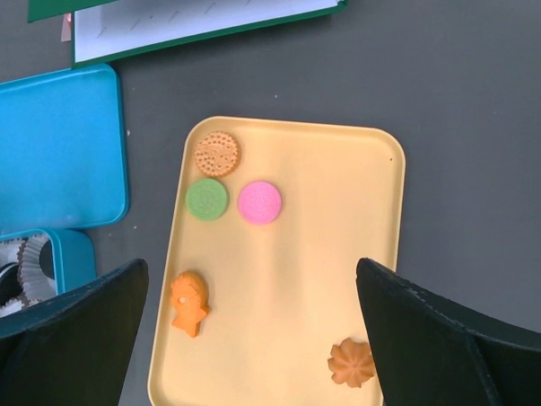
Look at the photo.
Question: What sign is the yellow tray at (x=368, y=233)'s horizontal offset from centre if rightward counts as positive, negative or positive?
Answer: Positive.

Question: Should the camera swing left or right to carry the yellow tray at (x=368, y=233) away from the centre of the view?
Answer: Left.

